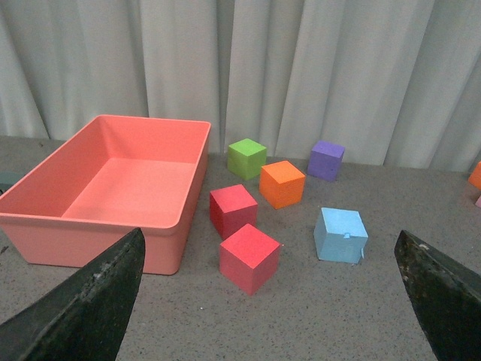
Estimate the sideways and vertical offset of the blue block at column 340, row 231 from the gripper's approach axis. 5.3 inches to the right, 8.2 inches down
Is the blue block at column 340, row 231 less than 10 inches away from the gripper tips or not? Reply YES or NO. NO
